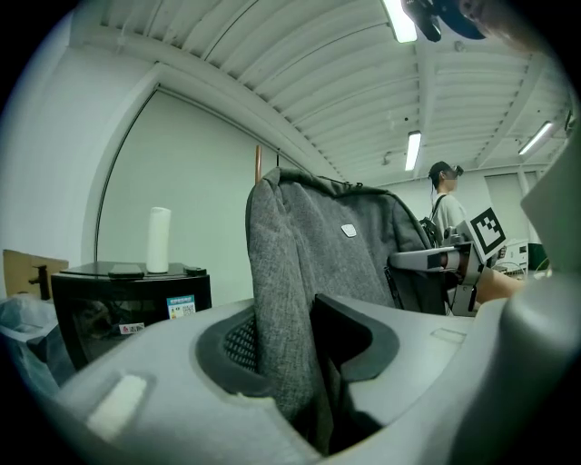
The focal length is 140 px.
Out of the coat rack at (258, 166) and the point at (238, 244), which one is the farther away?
the point at (238, 244)
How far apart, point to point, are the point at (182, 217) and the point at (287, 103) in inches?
71.4 in
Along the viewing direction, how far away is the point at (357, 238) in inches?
6.0 in
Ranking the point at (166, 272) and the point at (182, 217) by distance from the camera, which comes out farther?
the point at (182, 217)
